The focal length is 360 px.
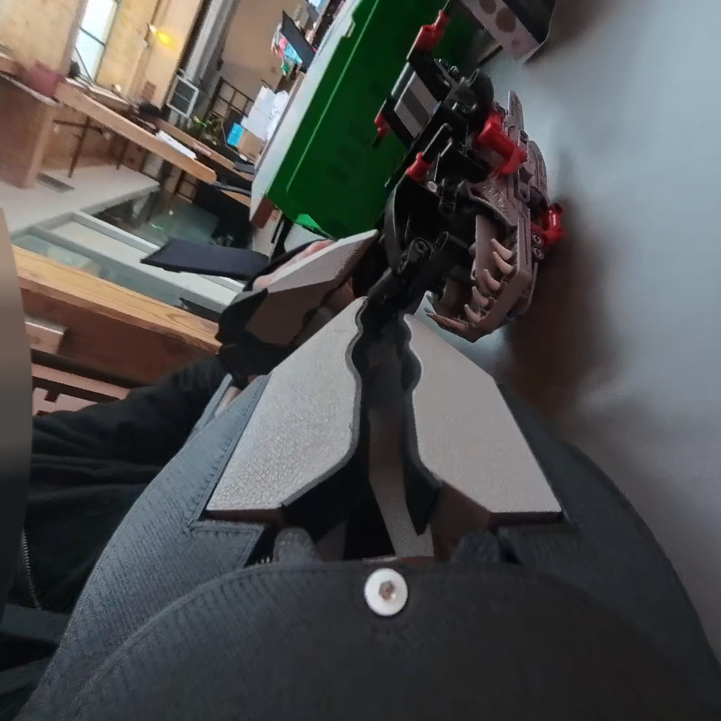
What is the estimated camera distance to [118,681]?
0.045m

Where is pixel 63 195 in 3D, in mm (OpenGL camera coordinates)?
(-3787, 2144, -4815)

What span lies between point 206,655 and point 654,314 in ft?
0.548

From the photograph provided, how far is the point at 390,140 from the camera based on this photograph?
377mm

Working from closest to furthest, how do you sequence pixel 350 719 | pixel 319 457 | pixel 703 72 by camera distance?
pixel 350 719, pixel 319 457, pixel 703 72

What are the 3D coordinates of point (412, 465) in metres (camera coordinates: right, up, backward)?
(0.011, -0.022, -0.076)

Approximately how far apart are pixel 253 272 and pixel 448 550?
1330 millimetres

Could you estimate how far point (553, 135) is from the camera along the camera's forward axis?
0.211 m

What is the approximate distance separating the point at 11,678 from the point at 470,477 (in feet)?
1.045

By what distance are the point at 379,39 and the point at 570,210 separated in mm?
291

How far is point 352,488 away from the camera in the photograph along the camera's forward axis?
0.075 meters

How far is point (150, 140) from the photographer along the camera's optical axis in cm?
455.5

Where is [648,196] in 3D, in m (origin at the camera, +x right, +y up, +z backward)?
(0.129, 0.073, -0.147)

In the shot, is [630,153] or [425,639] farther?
[630,153]

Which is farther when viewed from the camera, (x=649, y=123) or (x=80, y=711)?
(x=649, y=123)

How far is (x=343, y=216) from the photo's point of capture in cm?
39.0

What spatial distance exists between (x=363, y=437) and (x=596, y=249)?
0.191 metres

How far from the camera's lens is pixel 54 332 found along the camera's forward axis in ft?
2.806

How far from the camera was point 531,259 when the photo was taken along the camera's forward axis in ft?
0.476

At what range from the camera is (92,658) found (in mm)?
51

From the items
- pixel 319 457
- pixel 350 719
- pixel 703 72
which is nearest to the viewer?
pixel 350 719

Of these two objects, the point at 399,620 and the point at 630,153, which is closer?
the point at 399,620

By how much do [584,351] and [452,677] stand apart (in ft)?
0.473
